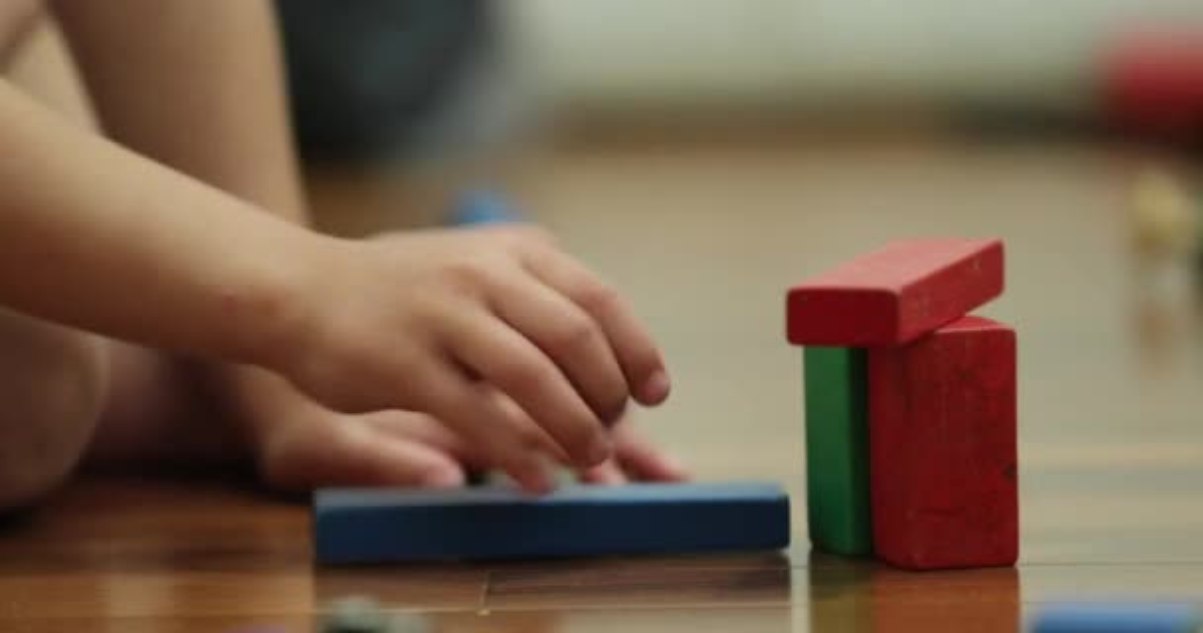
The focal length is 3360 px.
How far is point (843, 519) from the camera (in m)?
0.851
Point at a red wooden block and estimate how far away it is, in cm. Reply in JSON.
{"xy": [944, 448], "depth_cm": 81.7}
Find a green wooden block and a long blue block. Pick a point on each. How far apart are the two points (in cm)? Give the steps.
Green wooden block: at (837, 450), depth ≈ 84.1 cm
Long blue block: at (547, 523), depth ≈ 86.2 cm
Offset in the image plane ≈ 7.6 cm
Depth offset = 86.2 − 84.1 = 2.1 cm
Total distance = √(offset in the image plane² + depth offset²) = √(7.6² + 2.1²) = 7.9 cm
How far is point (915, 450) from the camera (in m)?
0.817
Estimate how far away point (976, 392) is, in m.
0.819
